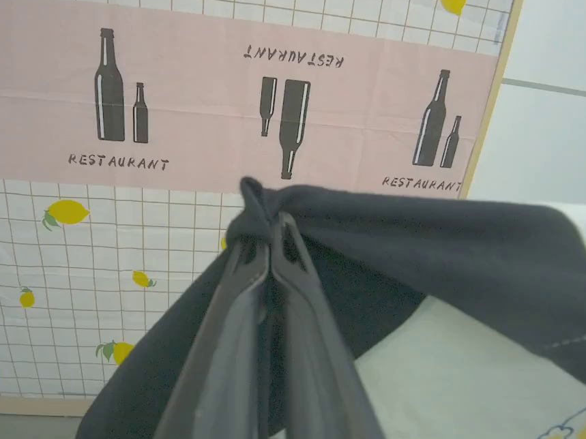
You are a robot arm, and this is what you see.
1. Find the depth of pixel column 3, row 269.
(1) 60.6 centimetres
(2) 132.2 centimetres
1
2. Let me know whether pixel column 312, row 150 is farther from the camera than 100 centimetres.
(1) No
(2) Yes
1
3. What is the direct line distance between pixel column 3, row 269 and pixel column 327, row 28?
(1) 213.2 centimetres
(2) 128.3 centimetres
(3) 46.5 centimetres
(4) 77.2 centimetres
4
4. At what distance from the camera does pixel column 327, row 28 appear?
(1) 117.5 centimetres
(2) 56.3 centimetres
2
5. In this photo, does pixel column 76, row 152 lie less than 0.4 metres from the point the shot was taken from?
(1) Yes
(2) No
2
